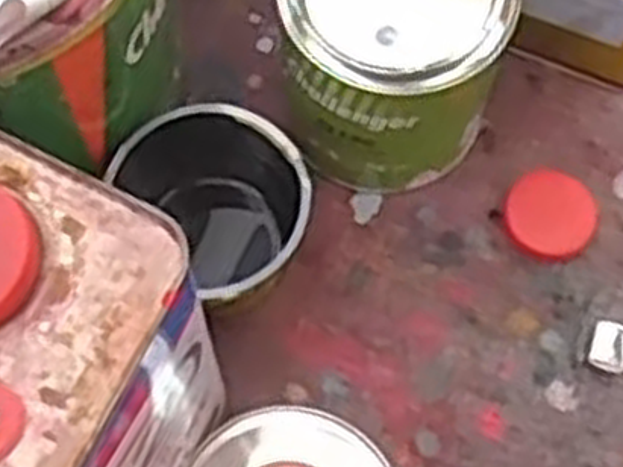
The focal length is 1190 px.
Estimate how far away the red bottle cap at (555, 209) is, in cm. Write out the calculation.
Opposite edges: (501, 214), (599, 214)
True size: about 5.0 cm
Size in pixels = 599 - 501 = 98 px
Distance from the camera = focal length * true size / size in pixels = 1190 * 5.0 / 98 = 60.7 cm
